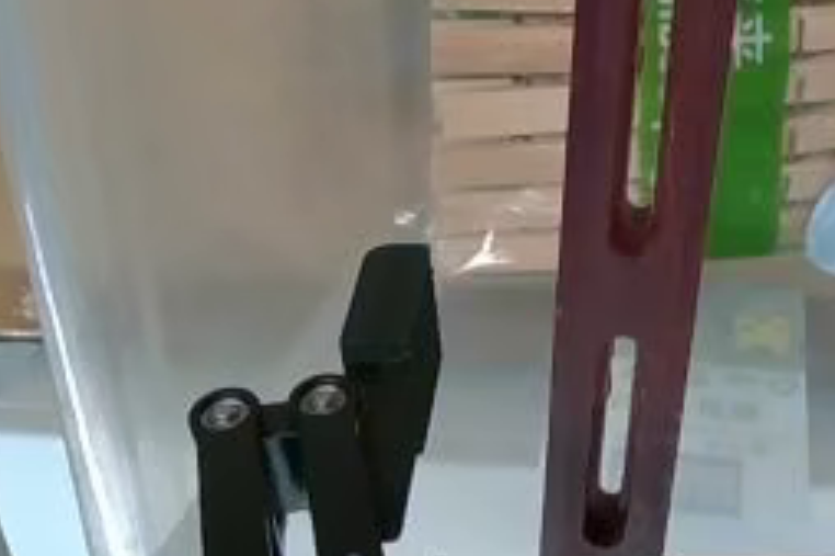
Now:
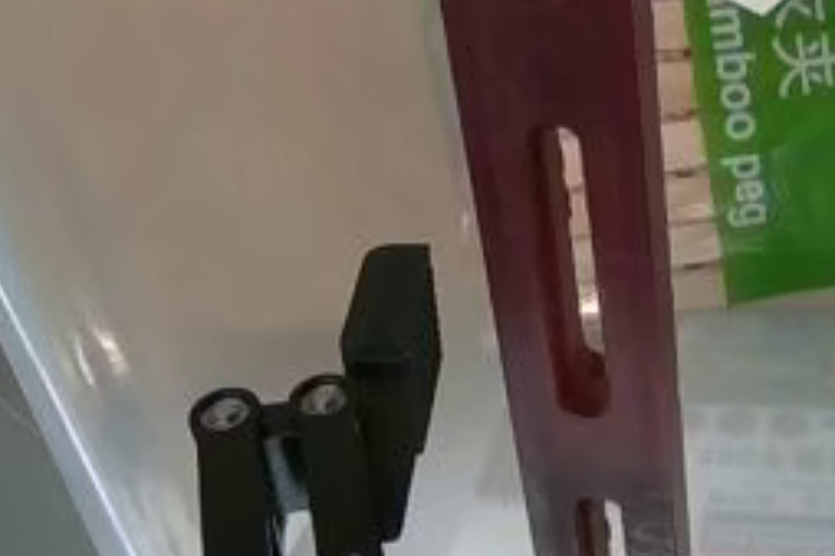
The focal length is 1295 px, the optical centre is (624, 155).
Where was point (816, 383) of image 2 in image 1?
[717, 343]
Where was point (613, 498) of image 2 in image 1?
[637, 341]
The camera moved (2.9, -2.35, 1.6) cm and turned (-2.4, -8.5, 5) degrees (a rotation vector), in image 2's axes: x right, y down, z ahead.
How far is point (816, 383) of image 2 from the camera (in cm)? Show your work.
Same point in image 1: (717, 343)
Lens distortion: small
With the camera's turn undone = (717, 343) rotated by (2.4, 8.5, -5) degrees = (927, 274)
Parallax in x = 927 - 816 = 111 px
Pixels from centre = 927 - 624 = 303 px
Depth = (focal length · move right - pixels from centre · move ahead) / parallax = (1295 · 2.9 - 303 · 1.6) / 111 = (3755.5 - 484.8) / 111 = 3270.7 / 111 = 29.5 cm
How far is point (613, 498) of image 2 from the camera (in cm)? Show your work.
Same point in image 1: (637, 341)
Lens distortion: small
With the camera's turn undone = (637, 341) rotated by (2.4, 8.5, -5) degrees = (844, 278)
Parallax in x = 844 - 613 = 231 px
Pixels from centre = 844 - 624 = 220 px
Depth = (focal length · move right - pixels from centre · move ahead) / parallax = (1295 · 2.9 - 220 · 1.6) / 231 = (3755.5 - 352) / 231 = 3403.5 / 231 = 14.7 cm
